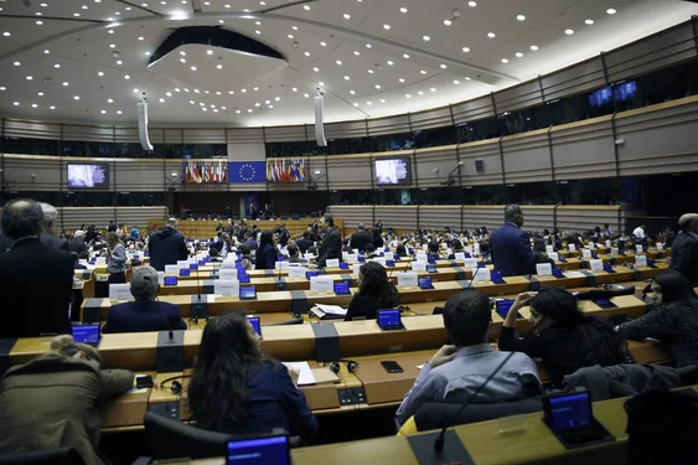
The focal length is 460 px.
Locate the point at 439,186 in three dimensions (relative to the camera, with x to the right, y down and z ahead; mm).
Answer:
(4629, -2351, 23454)

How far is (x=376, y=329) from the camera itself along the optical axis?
340cm

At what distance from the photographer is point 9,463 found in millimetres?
1510

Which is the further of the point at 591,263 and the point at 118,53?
the point at 118,53

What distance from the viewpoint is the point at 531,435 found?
169cm

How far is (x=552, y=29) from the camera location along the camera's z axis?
13931 millimetres

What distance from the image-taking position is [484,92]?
21088 millimetres

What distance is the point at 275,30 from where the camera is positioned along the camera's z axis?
1646 cm

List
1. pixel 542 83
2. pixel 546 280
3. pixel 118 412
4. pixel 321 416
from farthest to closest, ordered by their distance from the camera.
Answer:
1. pixel 542 83
2. pixel 546 280
3. pixel 321 416
4. pixel 118 412

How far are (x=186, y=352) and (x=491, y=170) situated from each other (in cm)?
1961

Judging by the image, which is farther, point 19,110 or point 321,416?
point 19,110

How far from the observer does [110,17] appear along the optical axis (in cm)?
1491

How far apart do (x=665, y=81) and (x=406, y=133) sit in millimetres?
12843

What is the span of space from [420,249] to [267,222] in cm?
1353

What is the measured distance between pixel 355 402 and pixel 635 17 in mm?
15297

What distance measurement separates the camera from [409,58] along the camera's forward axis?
56.0ft

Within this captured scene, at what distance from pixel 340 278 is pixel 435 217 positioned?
17.6m

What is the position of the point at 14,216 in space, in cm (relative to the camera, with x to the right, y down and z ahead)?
(-223, -11, 299)

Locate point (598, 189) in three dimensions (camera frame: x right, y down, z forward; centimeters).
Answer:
(928, -162, 1718)

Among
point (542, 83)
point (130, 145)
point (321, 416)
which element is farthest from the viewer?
point (130, 145)

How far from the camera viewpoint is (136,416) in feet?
8.04

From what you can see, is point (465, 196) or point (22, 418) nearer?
point (22, 418)

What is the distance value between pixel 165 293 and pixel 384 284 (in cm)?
352
